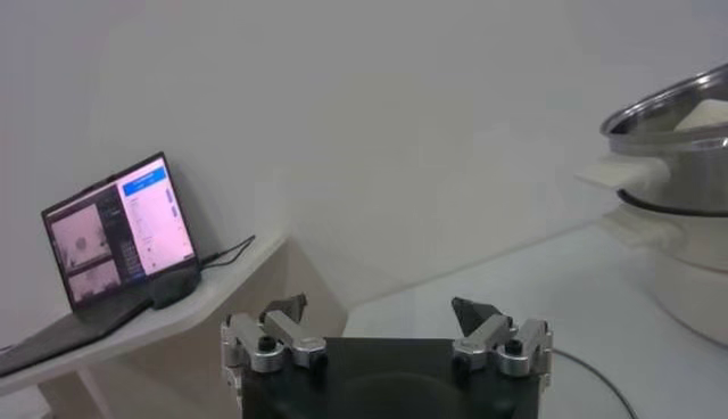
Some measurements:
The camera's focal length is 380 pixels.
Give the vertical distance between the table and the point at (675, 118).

7.4 inches

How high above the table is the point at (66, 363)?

8.2 inches

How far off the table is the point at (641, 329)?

0.0 inches

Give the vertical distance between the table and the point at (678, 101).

8.1 inches

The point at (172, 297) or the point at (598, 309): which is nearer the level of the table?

The point at (598, 309)

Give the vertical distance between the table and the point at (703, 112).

7.7 inches

